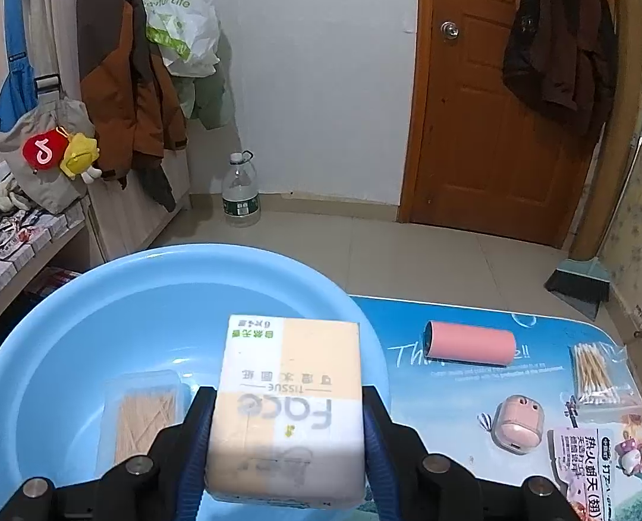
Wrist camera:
the pink roll located at x=468, y=343 / the table located at x=468, y=426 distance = 0.076 m
point-to-point distance the small pink case located at x=516, y=420–the large blue basin located at x=59, y=338 = 0.355 m
the spot at pixel x=524, y=214 → the spot at pixel x=316, y=220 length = 0.997 m
farther object (the spot at pixel x=321, y=513 | the small pink case located at x=516, y=420) = the small pink case located at x=516, y=420
the spot at pixel x=524, y=214 z-depth = 1.533 m
spatial distance the spot at pixel x=320, y=52 to the spot at pixel x=309, y=36 = 0.080 m
additional distance the table located at x=468, y=426 beyond the large blue basin located at x=59, y=338 = 0.038 m
